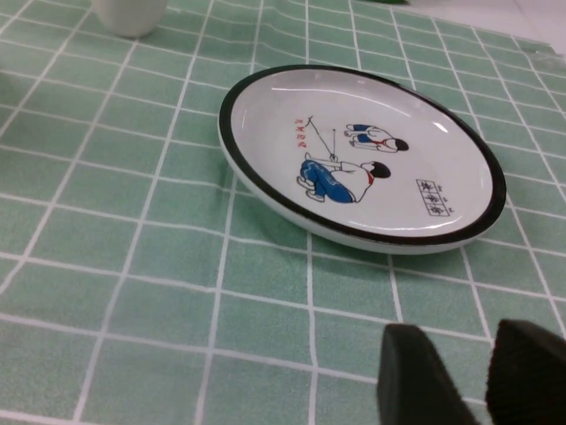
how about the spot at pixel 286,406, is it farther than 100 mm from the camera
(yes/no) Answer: yes
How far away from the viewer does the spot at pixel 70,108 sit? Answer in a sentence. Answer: It's roughly 348 mm from the lens.
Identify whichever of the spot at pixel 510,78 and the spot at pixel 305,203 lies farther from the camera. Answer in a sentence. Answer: It would be the spot at pixel 510,78.
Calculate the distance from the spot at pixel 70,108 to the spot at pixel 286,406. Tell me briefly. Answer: Looks like 239 mm.
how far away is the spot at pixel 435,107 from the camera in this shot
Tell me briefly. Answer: Roughly 408 mm.
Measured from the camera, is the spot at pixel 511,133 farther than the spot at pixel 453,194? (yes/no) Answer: yes
